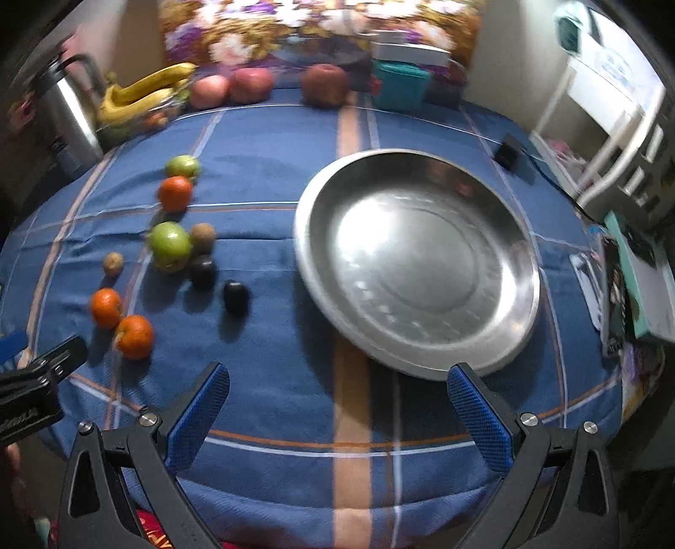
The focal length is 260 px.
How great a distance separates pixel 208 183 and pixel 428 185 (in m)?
0.247

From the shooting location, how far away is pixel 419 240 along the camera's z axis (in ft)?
0.775

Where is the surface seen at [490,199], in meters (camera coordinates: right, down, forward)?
(0.169, -0.099, 0.237)

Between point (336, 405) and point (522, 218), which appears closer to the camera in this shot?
point (336, 405)

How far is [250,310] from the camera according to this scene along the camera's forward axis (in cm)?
19.6

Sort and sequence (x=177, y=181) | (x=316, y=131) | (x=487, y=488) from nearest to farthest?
(x=487, y=488)
(x=177, y=181)
(x=316, y=131)

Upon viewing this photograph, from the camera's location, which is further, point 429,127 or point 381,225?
point 429,127

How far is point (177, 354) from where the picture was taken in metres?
0.176

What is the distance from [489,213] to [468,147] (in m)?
0.160

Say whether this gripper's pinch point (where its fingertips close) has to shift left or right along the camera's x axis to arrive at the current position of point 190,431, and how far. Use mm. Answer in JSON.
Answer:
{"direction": "left", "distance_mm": 50}

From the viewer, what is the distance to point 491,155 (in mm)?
321

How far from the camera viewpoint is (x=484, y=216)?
245mm

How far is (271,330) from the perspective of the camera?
0.626 ft

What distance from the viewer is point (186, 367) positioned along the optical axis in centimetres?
17.2

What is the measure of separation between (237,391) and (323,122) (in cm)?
33.6

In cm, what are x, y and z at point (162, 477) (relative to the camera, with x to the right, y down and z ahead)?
(-4.3, 4.6, 4.0)

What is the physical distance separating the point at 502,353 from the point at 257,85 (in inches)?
18.48

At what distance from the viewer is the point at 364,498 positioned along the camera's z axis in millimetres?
140

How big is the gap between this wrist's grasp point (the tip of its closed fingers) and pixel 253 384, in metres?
0.082

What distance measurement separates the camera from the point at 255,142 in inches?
11.00

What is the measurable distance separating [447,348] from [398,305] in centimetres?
5.4

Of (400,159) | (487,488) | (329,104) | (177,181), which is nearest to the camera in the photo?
(487,488)

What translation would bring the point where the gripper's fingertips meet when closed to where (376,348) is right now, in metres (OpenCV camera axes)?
(0.024, 0.000, 0.030)

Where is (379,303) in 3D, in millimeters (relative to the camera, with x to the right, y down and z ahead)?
(35, 11, 207)

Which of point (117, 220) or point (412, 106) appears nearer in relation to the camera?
point (117, 220)

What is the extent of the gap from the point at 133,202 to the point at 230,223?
0.517ft

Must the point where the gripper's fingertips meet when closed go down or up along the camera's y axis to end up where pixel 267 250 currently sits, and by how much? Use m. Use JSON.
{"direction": "up", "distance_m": 0.071}
